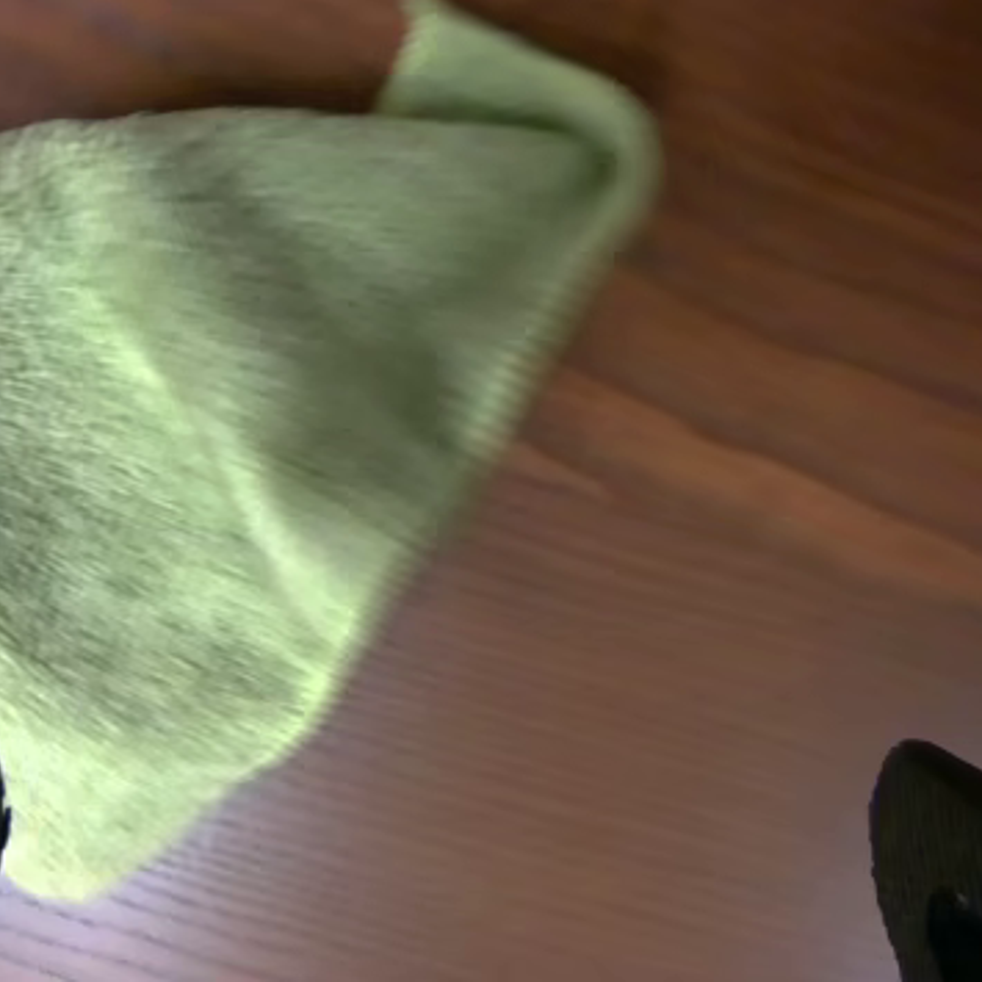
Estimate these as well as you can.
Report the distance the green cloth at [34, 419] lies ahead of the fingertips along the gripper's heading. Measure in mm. 112 mm
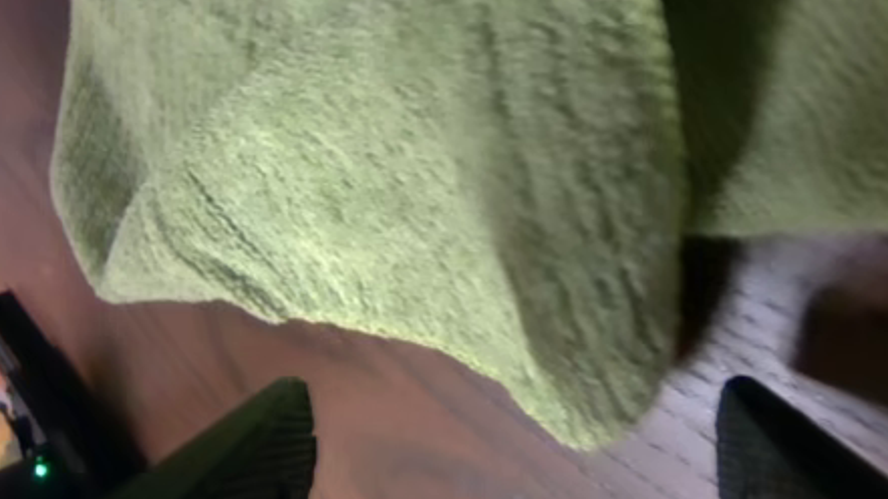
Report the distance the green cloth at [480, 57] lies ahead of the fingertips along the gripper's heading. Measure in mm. 24 mm
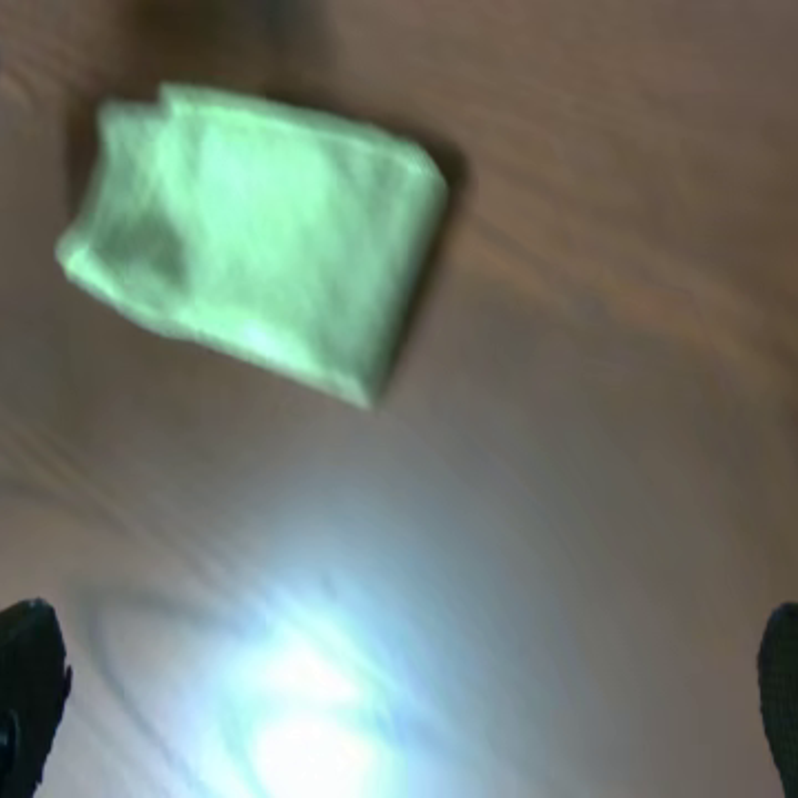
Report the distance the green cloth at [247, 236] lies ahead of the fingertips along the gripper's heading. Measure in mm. 236 mm
